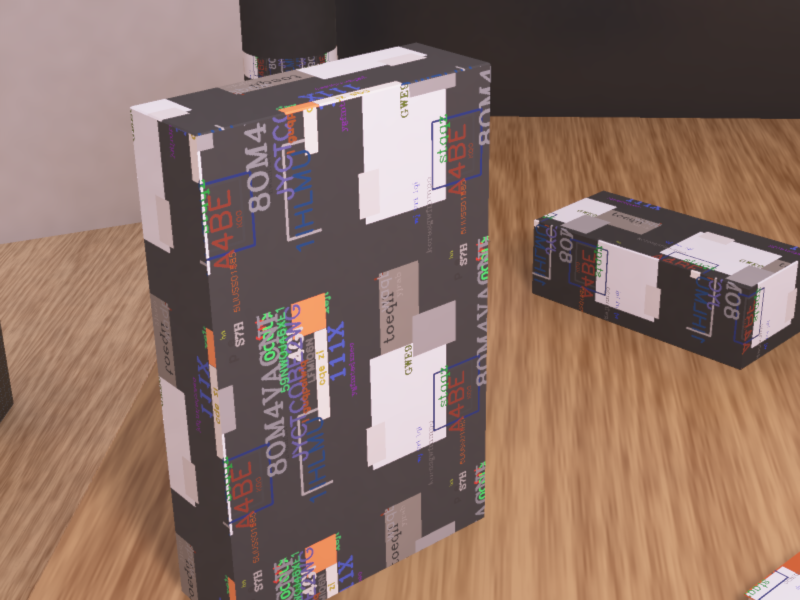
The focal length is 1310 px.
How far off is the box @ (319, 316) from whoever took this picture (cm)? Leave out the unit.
65.6
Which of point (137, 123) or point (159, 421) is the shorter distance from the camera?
point (137, 123)
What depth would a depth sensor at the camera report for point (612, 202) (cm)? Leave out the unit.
109.0
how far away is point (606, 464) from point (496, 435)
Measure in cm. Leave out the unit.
7.8
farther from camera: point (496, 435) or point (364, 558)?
point (496, 435)
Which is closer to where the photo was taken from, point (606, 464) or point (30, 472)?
point (606, 464)
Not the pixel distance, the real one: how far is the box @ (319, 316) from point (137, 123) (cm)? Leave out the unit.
13.0
